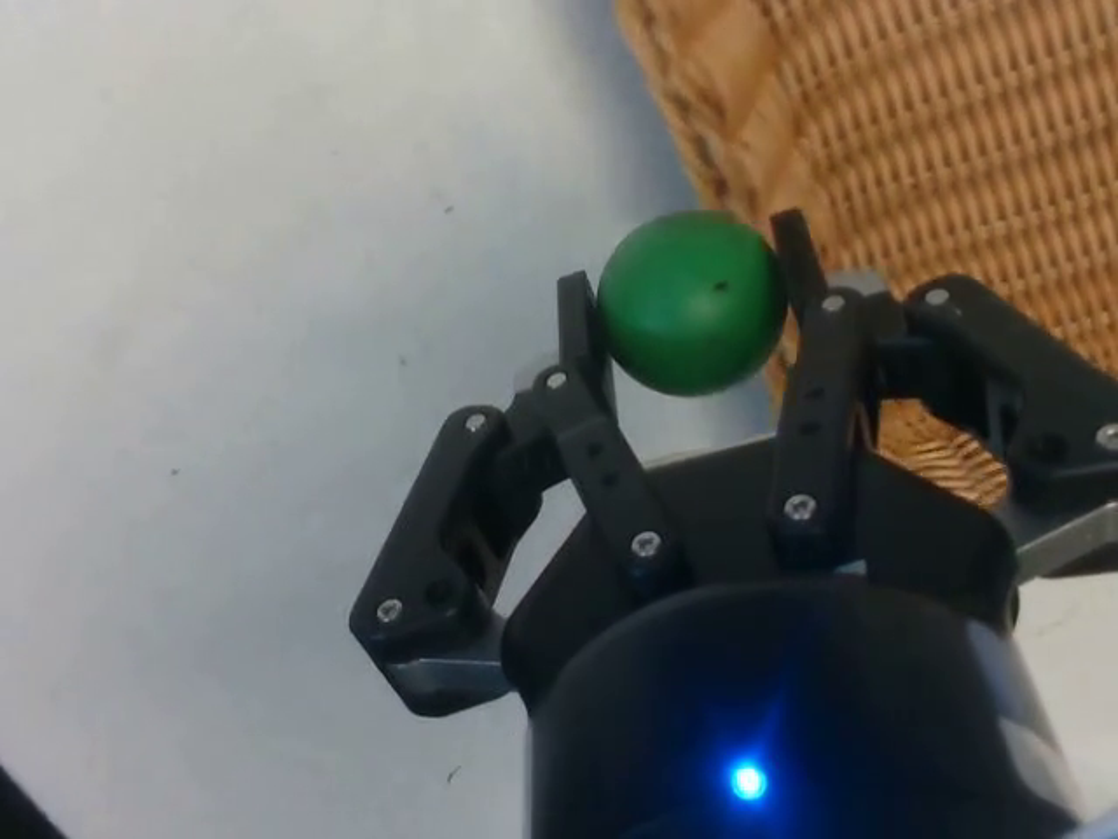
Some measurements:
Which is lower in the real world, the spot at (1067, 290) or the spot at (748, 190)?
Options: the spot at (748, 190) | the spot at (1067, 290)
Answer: the spot at (1067, 290)
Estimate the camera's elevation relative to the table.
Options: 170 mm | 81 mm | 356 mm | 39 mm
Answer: 356 mm
